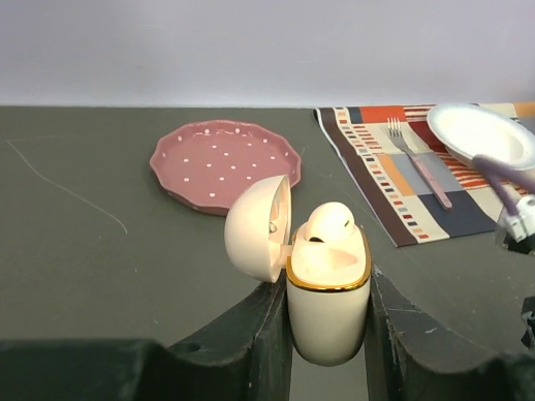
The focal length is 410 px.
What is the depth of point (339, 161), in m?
0.626
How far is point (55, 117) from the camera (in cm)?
57.8
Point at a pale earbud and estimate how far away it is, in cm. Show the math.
Pixel: (332, 223)
Opposite edges: (308, 222), (353, 222)
Span in pixels = 353 - 308 = 45 px
True span ≈ 1.4 cm
Distance from the camera = focal length × true span / span in pixels = 410 × 1.4 / 45 = 12.8 cm
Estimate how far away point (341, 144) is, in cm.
66.2
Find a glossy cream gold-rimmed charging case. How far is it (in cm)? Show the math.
Pixel: (326, 273)
Opposite edges: (252, 185), (363, 336)
Span in pixels = √((363 - 252)² + (336 - 185)²) = 187 px
True span ≈ 5.2 cm
Distance from the camera = focal length × true span / span in pixels = 410 × 5.2 / 187 = 11.4 cm
